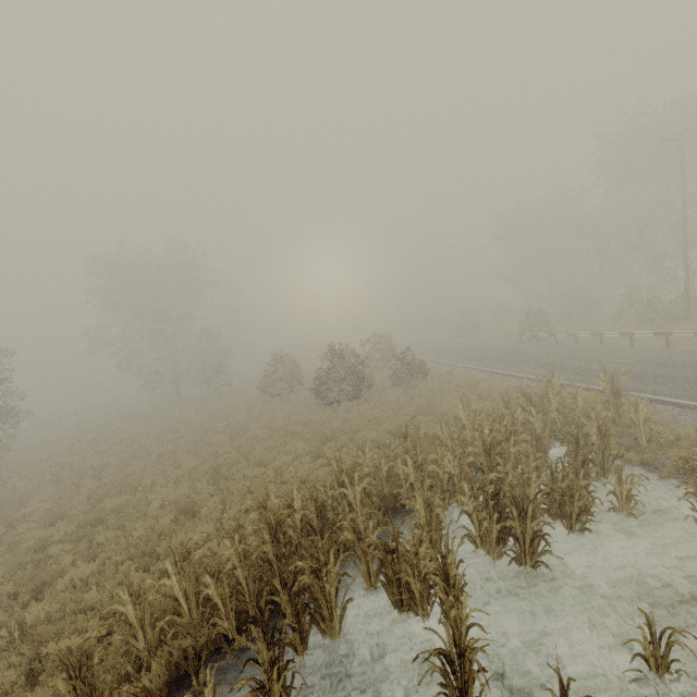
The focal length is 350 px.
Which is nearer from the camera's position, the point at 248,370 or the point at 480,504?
the point at 480,504

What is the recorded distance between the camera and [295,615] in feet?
17.8

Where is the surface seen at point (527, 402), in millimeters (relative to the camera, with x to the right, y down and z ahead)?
(5835, 1756, 11352)

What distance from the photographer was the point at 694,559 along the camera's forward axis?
633cm

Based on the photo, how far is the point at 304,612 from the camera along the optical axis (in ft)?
18.2

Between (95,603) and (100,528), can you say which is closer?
(95,603)

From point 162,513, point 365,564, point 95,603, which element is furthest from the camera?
point 162,513

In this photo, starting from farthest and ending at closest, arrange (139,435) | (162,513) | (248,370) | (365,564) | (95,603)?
(248,370), (139,435), (162,513), (95,603), (365,564)

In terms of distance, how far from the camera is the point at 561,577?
21.0 feet

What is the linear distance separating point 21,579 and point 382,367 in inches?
1034

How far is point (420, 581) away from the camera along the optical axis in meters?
5.69

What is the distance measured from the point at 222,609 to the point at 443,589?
3.83 m

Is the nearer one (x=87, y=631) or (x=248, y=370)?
(x=87, y=631)

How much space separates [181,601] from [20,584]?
6.20 m

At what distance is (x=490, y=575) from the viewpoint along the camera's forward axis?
668cm

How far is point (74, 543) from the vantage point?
10.5m

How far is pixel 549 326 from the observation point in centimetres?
2944
